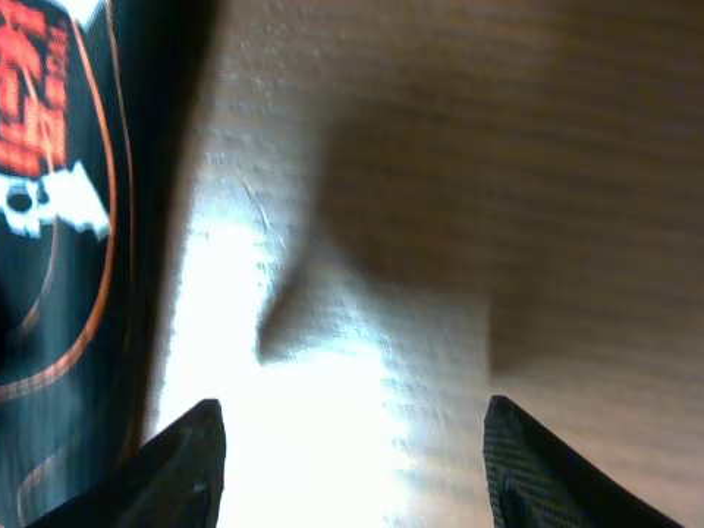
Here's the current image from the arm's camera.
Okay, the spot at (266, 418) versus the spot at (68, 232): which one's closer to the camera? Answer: The spot at (68, 232) is nearer.
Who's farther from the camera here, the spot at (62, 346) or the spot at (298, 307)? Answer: The spot at (298, 307) lies farther out.
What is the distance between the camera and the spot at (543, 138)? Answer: It's roughly 9.1 cm from the lens.
